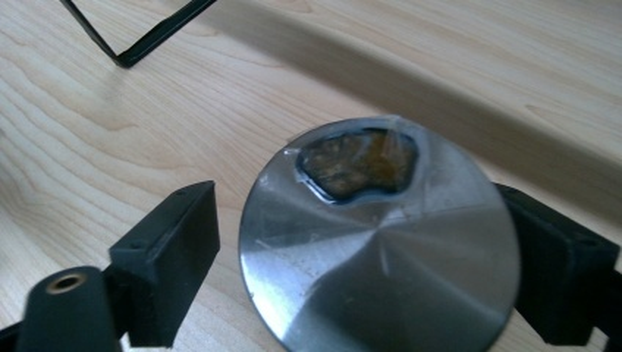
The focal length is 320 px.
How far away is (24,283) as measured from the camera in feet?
0.61

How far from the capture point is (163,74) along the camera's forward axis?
0.25 meters

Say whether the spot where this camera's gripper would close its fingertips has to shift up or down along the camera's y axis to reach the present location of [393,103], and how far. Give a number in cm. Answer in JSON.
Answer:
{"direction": "up", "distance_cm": 5.8}

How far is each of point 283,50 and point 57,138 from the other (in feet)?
0.59

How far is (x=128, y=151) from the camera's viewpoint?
8.64 inches

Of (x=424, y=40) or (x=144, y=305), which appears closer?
(x=144, y=305)

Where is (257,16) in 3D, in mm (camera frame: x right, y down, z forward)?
(-46, -137, 273)

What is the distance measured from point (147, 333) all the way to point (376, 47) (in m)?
0.24

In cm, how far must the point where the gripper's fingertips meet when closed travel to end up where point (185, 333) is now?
11.9

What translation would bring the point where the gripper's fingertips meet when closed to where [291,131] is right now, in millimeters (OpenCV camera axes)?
(-22, -37, 106)

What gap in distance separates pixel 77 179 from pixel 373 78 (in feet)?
0.72

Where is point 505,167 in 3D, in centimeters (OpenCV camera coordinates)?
(12.1, -0.5, 19.8)

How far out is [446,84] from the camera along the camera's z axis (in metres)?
0.23

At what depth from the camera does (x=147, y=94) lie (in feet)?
0.79

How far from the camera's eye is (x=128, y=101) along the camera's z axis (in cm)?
24.1

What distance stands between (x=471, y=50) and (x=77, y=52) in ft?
1.07

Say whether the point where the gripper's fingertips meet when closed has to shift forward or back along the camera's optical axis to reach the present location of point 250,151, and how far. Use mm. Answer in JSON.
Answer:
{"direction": "forward", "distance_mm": 101}

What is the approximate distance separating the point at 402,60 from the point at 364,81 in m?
0.04

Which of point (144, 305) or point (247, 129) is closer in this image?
point (144, 305)

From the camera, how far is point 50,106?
0.25 m

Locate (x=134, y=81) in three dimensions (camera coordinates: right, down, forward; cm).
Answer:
(-13.9, -7.5, 25.0)

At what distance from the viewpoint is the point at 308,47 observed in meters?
0.25

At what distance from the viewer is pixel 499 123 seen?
0.21m

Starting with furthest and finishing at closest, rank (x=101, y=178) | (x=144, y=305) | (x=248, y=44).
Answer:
1. (x=248, y=44)
2. (x=101, y=178)
3. (x=144, y=305)

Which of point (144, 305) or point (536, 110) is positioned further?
point (536, 110)

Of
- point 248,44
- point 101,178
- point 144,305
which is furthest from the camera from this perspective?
point 248,44

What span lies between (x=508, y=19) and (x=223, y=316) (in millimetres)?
300
